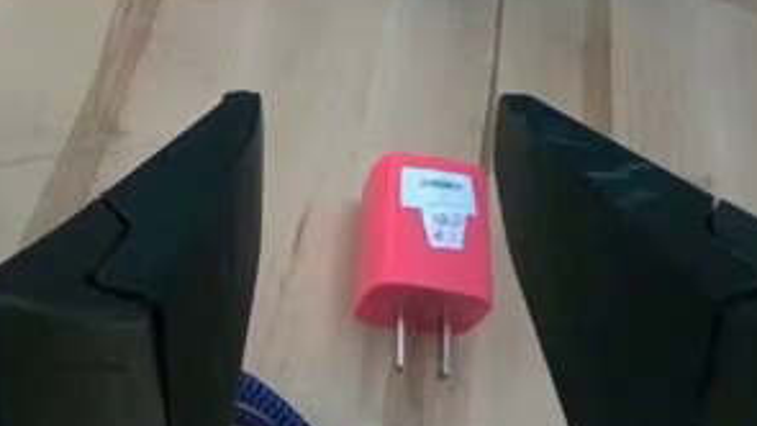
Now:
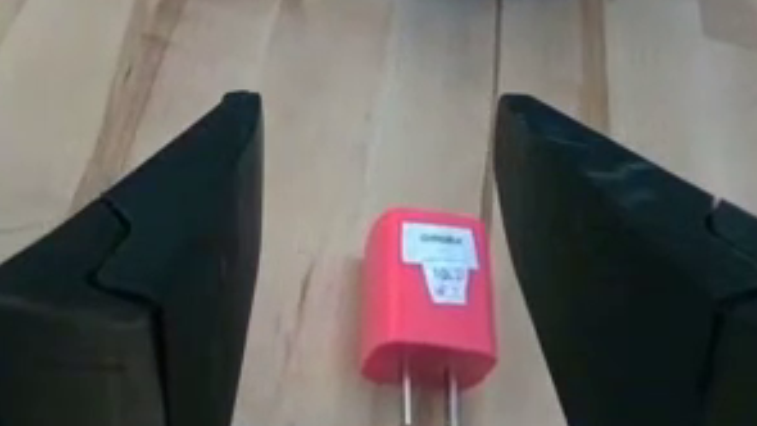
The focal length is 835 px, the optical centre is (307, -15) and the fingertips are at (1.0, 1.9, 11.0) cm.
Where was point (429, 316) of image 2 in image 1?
[425, 260]
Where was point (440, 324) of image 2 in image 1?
[436, 268]
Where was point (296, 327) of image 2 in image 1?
[290, 267]
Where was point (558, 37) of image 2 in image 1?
out of view
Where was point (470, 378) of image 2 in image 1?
[465, 322]
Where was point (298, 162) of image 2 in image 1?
[298, 109]
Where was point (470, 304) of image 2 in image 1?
[468, 249]
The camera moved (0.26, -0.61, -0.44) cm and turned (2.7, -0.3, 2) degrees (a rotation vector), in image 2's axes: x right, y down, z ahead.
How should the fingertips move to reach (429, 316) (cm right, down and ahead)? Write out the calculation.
Same point in image 1: (425, 260)
Lens distortion: small, but the point shifts too little to triangulate reliably
Estimated depth ≈ 21.1 cm
Right of the camera = (x − centre x) × depth ÷ focal length = (429 − 307) × 21.1 ÷ 835 = 3.1 cm
Down from the camera = (y − centre y) × depth ÷ focal length = (316 − (-15)) × 21.1 ÷ 835 = 8.4 cm
Offset = (right, down, depth) − fingertips = (3.1, 8.4, 21.1) − (1.0, 1.9, 11.0) = (2.1, 6.5, 10.1) cm
Between the fingers? no
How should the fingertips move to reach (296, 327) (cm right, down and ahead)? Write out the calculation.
Same point in image 1: (290, 267)
Lens distortion: small
Without the rotation = (290, 267) rotated by (-2.7, 0.3, -2) degrees = (305, 312)
Shift in y = 312 − 327 = -15 px
Pixels from centre = 312 − (-15) = 327 px
Depth = (focal length × move down − pixels from centre × move ahead) ÷ shift = (835 × (-0.61) − 327 × (-0.44)) ÷ (-15) = (-509.35 − (-143.88)) ÷ (-15) = -365.47 ÷ (-15) = 24.4 cm
Right of the camera = (x − centre x) × depth ÷ focal length = (296 − 307) × 24.4 ÷ 835 = -0.3 cm
Down from the camera = (y − centre y) × depth ÷ focal length = (327 − (-15)) × 24.4 ÷ 835 = 10.0 cm
Offset = (right, down, depth) − fingertips = (-0.3, 10.0, 24.4) − (1.0, 1.9, 11.0) = (-1.3, 8.1, 13.4) cm
Between the fingers? no
